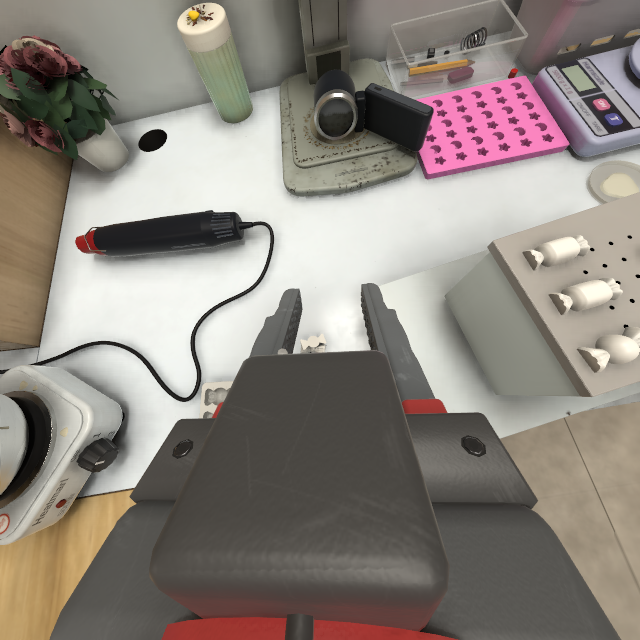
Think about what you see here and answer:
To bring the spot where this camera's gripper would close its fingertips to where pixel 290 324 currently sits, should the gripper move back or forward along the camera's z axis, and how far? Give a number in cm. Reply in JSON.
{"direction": "back", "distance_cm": 3.8}

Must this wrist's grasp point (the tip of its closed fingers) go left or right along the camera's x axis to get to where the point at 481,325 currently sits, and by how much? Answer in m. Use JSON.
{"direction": "right", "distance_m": 0.119}

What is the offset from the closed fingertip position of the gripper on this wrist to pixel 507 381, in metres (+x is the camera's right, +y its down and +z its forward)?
(0.133, 0.062, 0.014)

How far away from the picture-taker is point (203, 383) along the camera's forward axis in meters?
0.306

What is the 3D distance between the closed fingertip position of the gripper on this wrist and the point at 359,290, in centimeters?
16.2

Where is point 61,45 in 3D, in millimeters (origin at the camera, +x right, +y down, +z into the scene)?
(-390, -414, 364)

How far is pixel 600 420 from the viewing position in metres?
0.887

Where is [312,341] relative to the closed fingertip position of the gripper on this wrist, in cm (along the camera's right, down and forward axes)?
(-1.7, 4.2, 12.9)

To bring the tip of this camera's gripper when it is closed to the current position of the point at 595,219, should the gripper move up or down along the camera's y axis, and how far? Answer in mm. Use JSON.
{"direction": "up", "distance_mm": 44}

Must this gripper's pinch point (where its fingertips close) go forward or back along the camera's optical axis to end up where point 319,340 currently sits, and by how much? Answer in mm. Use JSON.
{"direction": "forward", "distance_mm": 131}

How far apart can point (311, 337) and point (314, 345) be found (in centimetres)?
1.1

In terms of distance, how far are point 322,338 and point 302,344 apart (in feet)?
0.086

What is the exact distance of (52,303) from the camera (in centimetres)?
36.3

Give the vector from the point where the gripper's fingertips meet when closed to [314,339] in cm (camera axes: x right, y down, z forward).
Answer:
(-1.4, 4.0, 13.1)

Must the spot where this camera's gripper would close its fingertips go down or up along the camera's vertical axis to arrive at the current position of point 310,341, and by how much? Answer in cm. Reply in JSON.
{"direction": "down", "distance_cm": 4.2}

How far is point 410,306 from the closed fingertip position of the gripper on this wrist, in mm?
101

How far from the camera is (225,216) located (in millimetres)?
325

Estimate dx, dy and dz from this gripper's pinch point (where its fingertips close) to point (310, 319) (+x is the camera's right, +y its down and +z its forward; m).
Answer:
(-0.020, 0.015, 0.149)

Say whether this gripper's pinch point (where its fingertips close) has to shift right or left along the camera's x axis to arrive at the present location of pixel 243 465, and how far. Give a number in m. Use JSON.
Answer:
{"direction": "left", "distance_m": 0.018}
